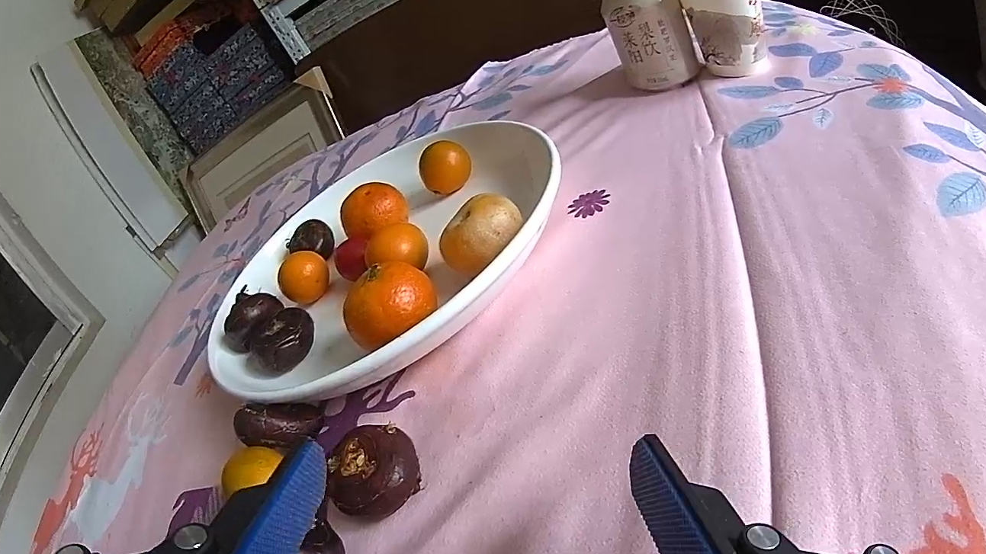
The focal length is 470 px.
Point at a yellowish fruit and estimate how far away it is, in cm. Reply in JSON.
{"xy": [486, 223], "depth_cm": 21.4}
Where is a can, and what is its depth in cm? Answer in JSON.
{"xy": [643, 17], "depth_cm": 28.0}
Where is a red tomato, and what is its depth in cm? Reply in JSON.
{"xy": [351, 254], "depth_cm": 27.9}
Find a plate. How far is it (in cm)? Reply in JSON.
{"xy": [516, 161], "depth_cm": 29.2}
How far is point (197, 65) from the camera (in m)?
1.158
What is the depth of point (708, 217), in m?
0.204
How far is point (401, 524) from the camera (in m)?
0.169
